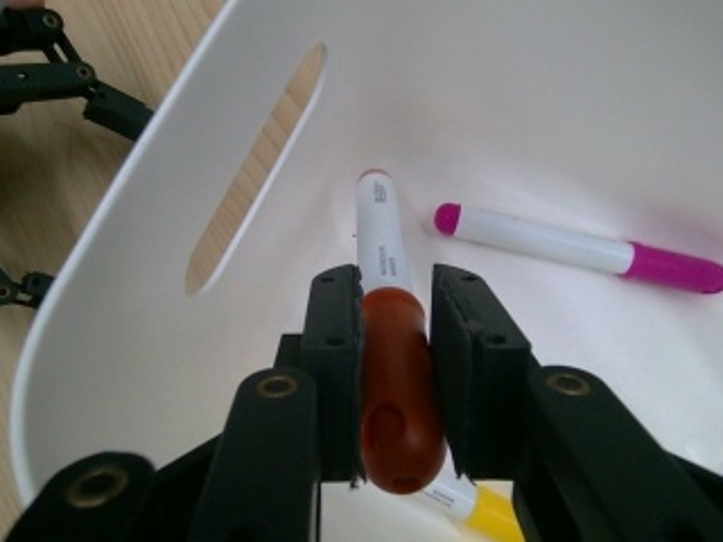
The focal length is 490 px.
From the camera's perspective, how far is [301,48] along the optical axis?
5.07 inches

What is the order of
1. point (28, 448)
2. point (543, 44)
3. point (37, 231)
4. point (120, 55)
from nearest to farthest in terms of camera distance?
point (28, 448), point (543, 44), point (37, 231), point (120, 55)

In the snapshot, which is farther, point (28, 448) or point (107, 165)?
point (107, 165)

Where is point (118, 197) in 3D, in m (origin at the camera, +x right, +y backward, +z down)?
(-0.043, -0.086, -0.013)

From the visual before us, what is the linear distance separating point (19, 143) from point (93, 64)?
57 mm

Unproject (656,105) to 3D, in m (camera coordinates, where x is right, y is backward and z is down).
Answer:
(0.102, -0.171, -0.057)

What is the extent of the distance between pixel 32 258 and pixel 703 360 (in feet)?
1.068

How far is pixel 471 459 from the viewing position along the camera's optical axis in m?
0.076

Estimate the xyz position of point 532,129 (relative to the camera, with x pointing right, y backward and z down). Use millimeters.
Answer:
(72, -210, -60)

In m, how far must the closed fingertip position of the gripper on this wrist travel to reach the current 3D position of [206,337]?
0.067

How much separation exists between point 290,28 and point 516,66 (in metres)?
0.099

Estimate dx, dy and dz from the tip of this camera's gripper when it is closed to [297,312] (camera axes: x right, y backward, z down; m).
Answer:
(-0.035, -0.104, 0.012)

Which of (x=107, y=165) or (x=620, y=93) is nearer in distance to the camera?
(x=620, y=93)

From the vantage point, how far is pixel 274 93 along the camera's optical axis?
12.6 cm

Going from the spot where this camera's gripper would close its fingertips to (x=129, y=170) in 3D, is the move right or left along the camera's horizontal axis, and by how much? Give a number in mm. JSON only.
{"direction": "left", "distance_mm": 48}

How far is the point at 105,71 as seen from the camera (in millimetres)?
260

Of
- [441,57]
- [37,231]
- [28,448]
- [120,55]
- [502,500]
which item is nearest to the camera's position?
[28,448]

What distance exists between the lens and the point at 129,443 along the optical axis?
11.0 cm

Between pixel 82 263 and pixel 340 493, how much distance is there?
0.165 m

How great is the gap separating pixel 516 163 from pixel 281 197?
0.125m

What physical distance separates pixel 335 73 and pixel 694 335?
8.11 inches

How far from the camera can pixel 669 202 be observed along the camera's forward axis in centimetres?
21.0

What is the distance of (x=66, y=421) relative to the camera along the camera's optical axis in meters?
0.088

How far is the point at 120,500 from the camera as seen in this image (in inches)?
2.09

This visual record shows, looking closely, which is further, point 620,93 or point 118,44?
point 118,44

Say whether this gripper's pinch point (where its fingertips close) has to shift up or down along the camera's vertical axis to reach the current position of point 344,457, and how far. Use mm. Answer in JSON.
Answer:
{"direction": "down", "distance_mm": 22}

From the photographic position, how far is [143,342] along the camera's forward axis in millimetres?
114
